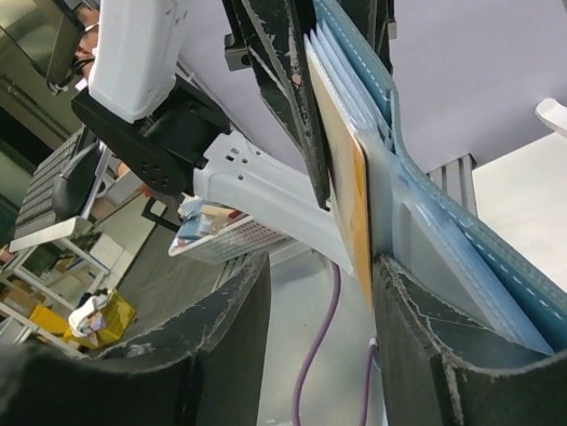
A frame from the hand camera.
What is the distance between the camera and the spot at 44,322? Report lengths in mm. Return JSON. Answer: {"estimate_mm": 3722}
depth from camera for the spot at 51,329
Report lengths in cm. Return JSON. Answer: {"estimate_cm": 369.1}
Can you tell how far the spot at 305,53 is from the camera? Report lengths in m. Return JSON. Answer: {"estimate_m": 0.157}
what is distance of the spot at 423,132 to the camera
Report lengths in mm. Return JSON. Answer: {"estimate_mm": 711}
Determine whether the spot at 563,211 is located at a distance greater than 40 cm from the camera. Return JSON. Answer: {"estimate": true}
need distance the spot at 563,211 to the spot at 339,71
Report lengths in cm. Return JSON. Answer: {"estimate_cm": 48.5}
